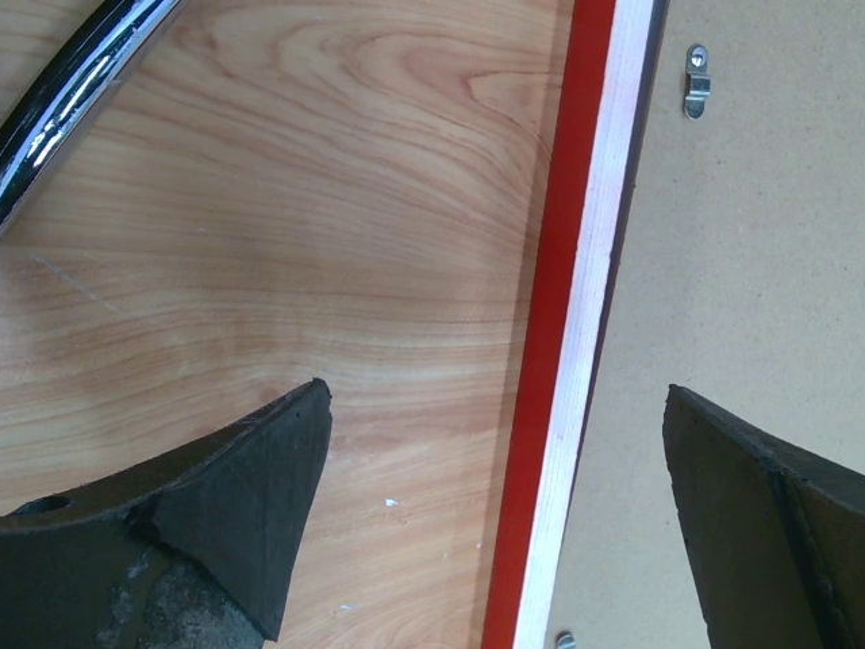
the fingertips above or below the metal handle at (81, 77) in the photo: Below.
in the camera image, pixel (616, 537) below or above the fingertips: Below.
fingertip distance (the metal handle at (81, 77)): 11.4 cm.
